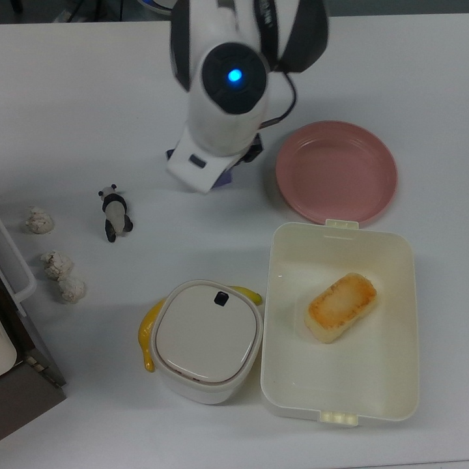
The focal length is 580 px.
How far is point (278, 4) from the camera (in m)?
0.632
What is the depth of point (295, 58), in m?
0.657
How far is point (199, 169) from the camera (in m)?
0.718
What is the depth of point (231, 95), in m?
0.584
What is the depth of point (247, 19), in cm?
62.8
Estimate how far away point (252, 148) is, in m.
0.850
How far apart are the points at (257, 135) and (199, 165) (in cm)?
16.1
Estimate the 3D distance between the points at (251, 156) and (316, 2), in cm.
27.7
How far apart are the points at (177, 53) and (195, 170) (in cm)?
14.5
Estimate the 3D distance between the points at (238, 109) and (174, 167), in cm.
15.6
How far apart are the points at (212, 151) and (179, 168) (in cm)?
4.9
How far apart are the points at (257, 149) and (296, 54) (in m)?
0.208
